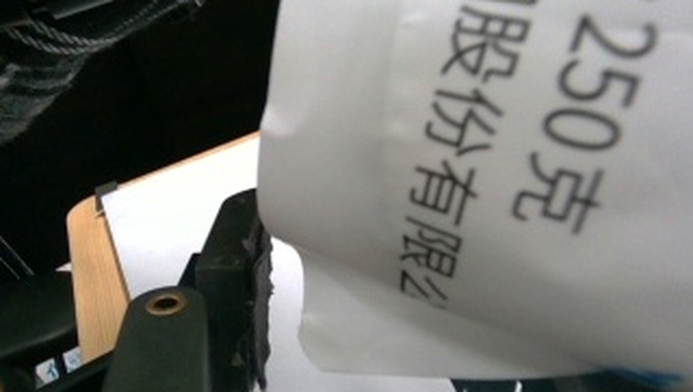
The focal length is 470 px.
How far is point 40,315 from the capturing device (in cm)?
31.9

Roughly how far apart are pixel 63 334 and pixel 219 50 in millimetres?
909

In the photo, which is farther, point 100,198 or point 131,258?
point 100,198

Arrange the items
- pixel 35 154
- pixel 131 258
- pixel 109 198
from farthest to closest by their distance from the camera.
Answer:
pixel 35 154
pixel 109 198
pixel 131 258

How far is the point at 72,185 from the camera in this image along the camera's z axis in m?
1.02

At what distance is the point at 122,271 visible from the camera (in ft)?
1.00

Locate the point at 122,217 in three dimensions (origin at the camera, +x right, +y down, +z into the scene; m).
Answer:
(-0.174, 0.017, 0.350)

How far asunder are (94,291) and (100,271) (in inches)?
0.72

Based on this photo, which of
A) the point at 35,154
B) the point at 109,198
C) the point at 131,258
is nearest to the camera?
the point at 131,258

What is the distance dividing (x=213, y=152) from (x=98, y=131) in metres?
0.76

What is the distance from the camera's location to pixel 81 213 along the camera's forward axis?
0.39 m

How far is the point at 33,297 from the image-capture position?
334 mm

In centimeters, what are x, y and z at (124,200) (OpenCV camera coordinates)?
(-18.1, 0.3, 36.8)

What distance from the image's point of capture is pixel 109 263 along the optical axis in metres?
0.33

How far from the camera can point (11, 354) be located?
29.9cm

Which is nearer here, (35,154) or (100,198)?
(100,198)

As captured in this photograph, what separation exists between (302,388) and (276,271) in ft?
0.26

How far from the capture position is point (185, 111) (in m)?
1.12

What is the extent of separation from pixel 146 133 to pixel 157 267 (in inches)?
35.16

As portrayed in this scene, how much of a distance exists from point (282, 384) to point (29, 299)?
246 mm

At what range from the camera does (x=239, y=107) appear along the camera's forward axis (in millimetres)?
1187

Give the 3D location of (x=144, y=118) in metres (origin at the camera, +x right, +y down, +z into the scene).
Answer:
(-0.479, -0.185, 1.071)
